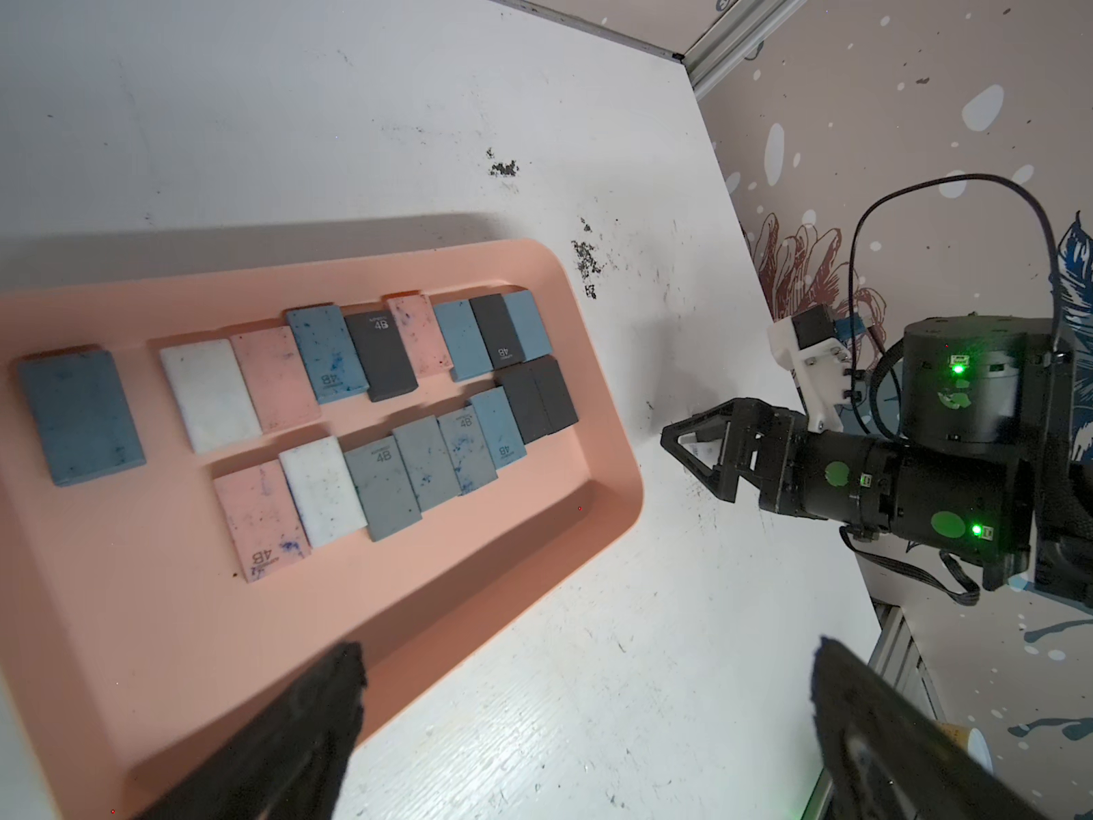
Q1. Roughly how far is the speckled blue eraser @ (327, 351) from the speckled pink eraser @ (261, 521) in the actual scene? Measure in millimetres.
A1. ~80 millimetres

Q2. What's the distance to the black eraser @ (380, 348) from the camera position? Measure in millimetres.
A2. ~249 millimetres

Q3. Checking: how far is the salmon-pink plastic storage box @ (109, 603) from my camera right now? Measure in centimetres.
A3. ~17.4 centimetres

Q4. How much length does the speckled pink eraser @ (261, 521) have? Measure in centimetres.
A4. ~4.4 centimetres

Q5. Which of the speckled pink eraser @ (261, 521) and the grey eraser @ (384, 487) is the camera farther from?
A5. the grey eraser

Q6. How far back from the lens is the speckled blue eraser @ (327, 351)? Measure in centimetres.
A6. ~23.2 centimetres

